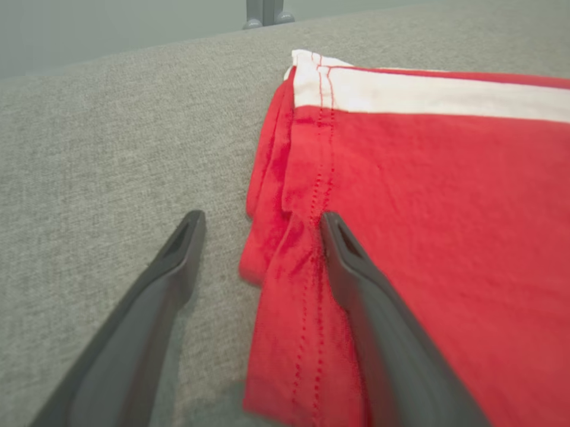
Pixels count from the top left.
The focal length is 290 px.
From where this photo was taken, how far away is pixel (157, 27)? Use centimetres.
42.0 cm
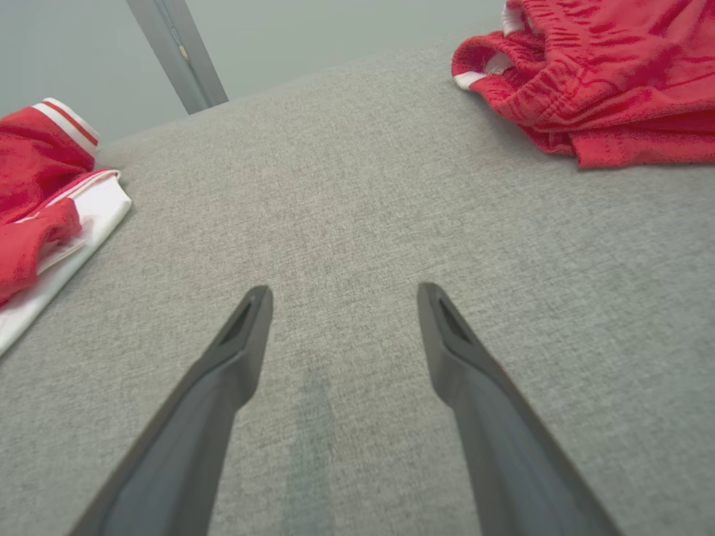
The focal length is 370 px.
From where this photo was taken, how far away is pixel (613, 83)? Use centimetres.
15.4 cm
